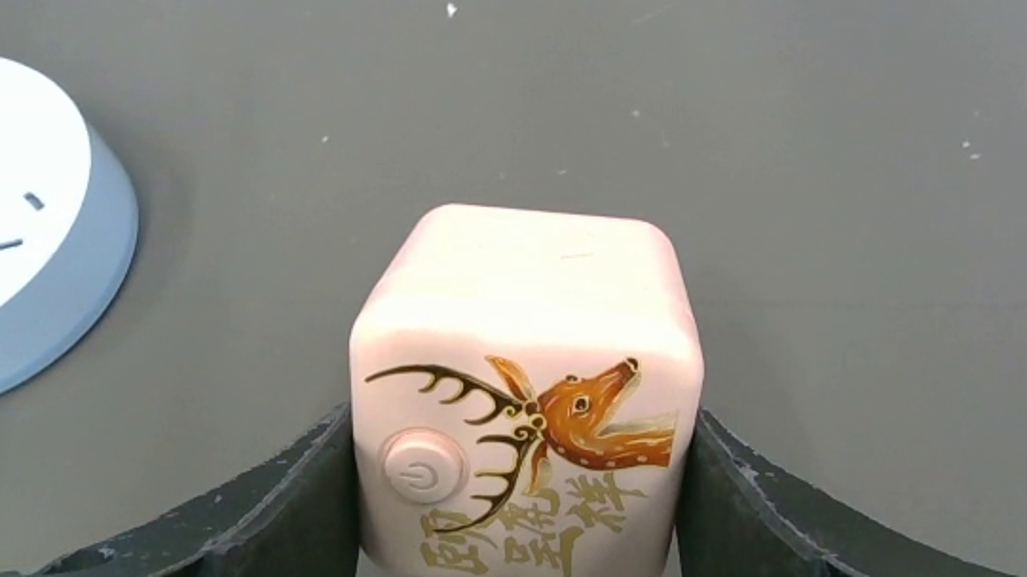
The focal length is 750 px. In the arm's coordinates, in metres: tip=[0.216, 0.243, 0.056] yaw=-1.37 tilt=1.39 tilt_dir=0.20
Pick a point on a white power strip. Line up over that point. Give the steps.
White power strip: pixel (35, 198)
Spot straight below the gripper: (524, 420)
Gap right in the image ≈ -0.130 m
Gap up in the image ≈ 0.068 m
Image right, in the arm's axes = (cos(yaw), sin(yaw)) = (cos(-1.37), sin(-1.37)) = (0.199, -0.980)
Image up, in the arm's axes = (-sin(yaw), cos(yaw)) = (0.980, 0.199)
Move = gap right × image right + gap up × image up = -0.130 × (0.199, -0.980) + 0.068 × (0.980, 0.199) = (0.041, 0.141) m
Target = tip + move = (0.216, 0.243) + (0.041, 0.141) = (0.257, 0.384) m
Length of the move = √(0.041² + 0.141²) = 0.147 m
Already lined up (within 0.02 m)? 0.147 ≥ 0.02, so no
